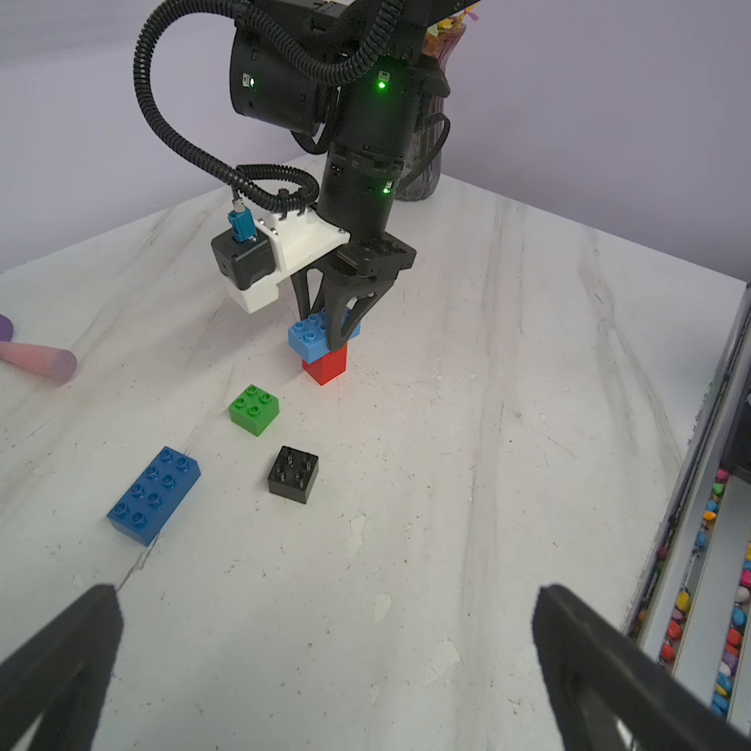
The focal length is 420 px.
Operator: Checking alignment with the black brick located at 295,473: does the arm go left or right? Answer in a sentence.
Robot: It's left for the black brick located at 295,473.
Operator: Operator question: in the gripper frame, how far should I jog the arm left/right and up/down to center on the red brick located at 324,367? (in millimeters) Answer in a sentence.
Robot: The sideways and vertical offset from the gripper's axis to the red brick located at 324,367 is 11 mm to the left and 95 mm down.
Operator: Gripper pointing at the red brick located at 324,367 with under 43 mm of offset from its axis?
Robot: no
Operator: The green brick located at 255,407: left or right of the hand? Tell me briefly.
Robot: Looks like left.
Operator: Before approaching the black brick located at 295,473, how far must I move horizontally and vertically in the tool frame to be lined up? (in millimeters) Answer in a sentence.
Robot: It's 32 mm to the left and 132 mm down.
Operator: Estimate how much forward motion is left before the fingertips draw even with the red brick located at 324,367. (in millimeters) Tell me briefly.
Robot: Looks like 305 mm.
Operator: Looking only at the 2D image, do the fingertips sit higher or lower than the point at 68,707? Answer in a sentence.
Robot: The fingertips are higher in the 2D image.
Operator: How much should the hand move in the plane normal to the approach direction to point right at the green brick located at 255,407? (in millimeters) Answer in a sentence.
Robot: In the gripper frame, pointing the fingers straight at the green brick located at 255,407 calls for a shift of 72 mm to the left and 109 mm down.
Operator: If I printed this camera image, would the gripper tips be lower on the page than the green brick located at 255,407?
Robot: Yes.
